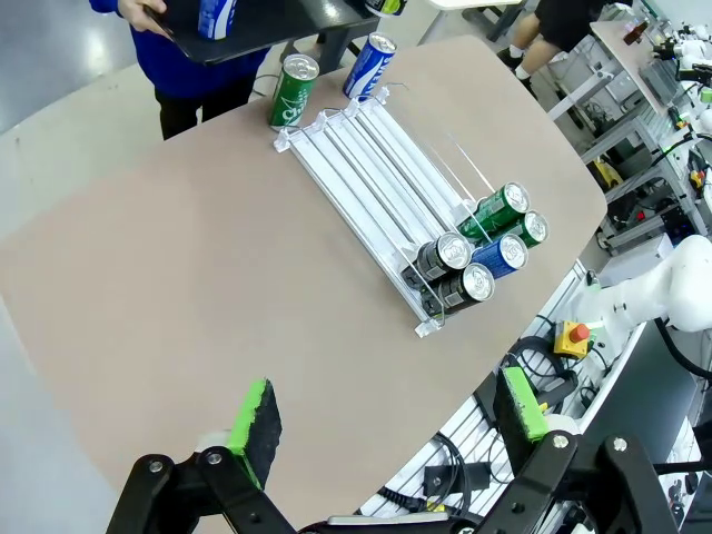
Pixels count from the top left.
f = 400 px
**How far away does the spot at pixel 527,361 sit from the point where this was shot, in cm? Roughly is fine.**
86 centimeters

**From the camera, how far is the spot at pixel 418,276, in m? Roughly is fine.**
0.55 meters

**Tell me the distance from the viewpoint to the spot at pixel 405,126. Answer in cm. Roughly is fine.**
71 centimeters

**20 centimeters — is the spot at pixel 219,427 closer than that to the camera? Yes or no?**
no

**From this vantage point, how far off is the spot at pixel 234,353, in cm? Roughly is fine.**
50 centimeters

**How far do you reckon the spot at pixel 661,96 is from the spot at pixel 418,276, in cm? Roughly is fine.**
197 centimeters

